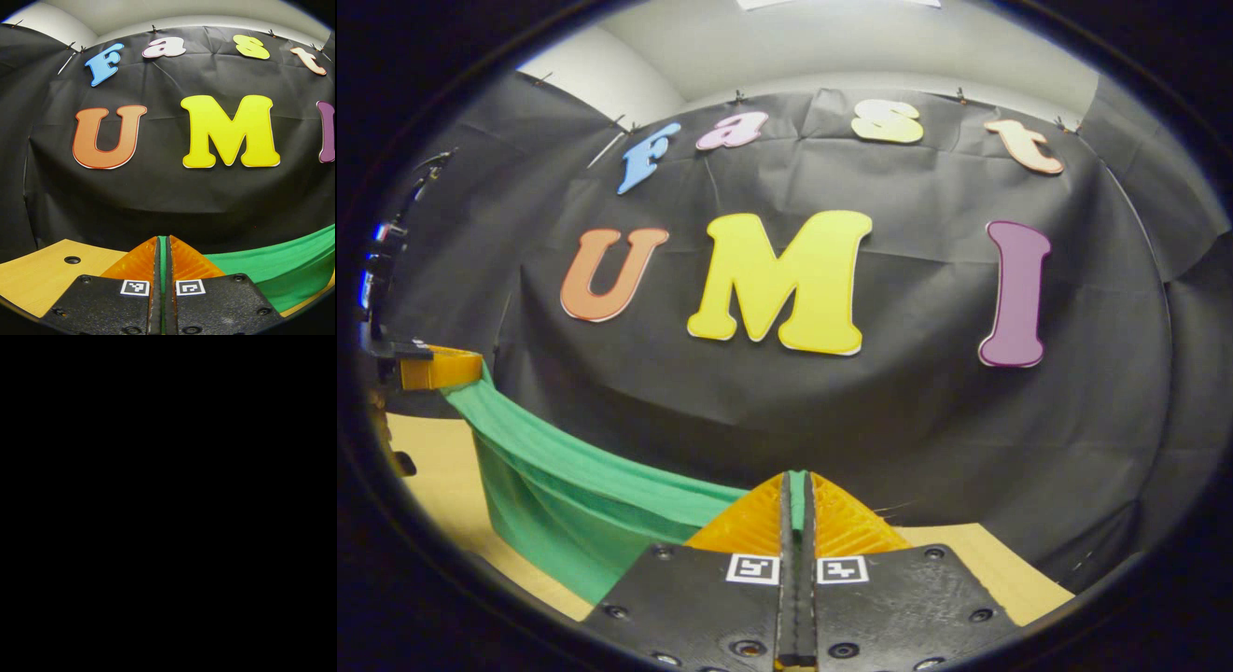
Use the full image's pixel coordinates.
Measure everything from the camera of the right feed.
### Estimate, in the real 3D scene, the distance from the surface at (x=915, y=331) to the surface at (x=755, y=243). In inches, please. A rough figure will do. Spell it out.
Fourteen inches

### Which is closest to the camera between the surface at (x=668, y=336) and the surface at (x=915, y=331)?
The surface at (x=915, y=331)

### does the camera sit more than 40 inches from the surface at (x=991, y=243)
No

### Please compare the surface at (x=755, y=243) and the surface at (x=915, y=506) and say which is nearer to the camera.
The surface at (x=915, y=506)

### Which of the surface at (x=634, y=347) and the surface at (x=980, y=493) is at the front, depth-wise?
The surface at (x=980, y=493)

### Judging from the image, how far is the surface at (x=668, y=336) from the surface at (x=980, y=493) in inches? A rough figure will do. Spell it out.
Twenty-eight inches

### I'd like to know the distance between the surface at (x=991, y=243) and the surface at (x=915, y=506). In inches, please. A rough figure will do. Spell it out.
Twenty-three inches

